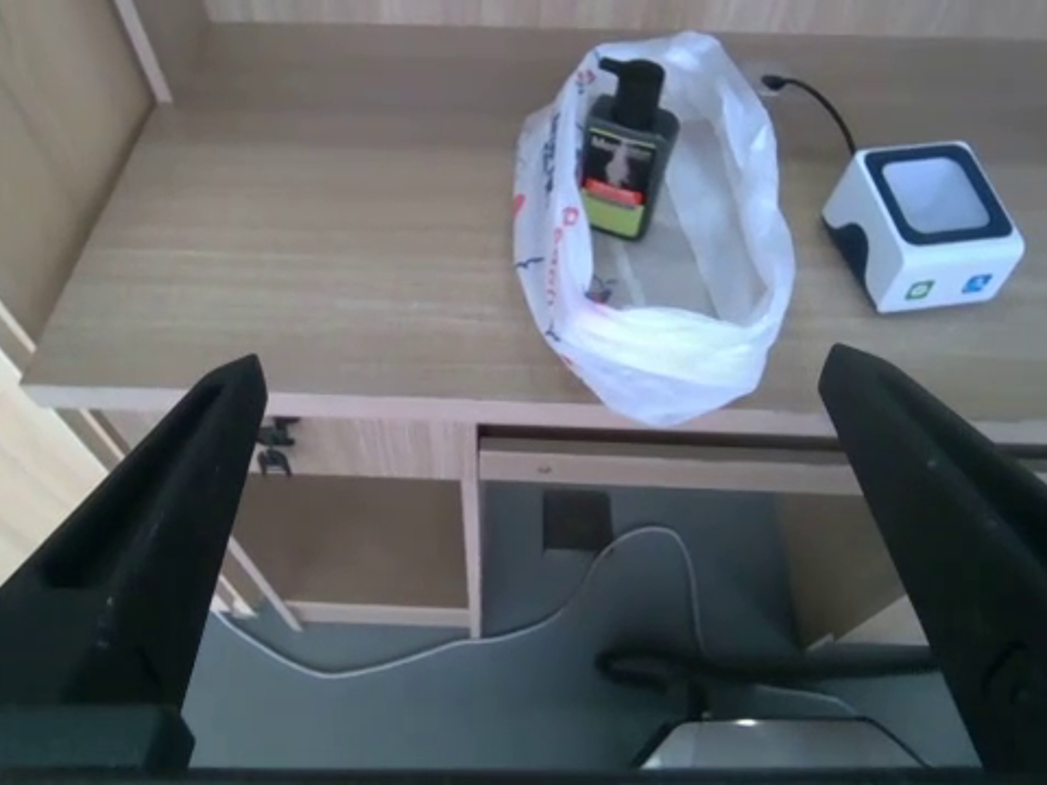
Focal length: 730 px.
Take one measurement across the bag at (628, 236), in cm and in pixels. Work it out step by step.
Real size: about 18.1 cm
Edges: (516, 254), (779, 212)
Size in pixels = sqrt((779 - 516)^2 + (254 - 212)^2) = 266 px
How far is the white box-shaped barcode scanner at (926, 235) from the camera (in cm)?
51.1
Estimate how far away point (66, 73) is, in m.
0.545
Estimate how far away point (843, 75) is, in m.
0.678
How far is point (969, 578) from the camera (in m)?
0.090
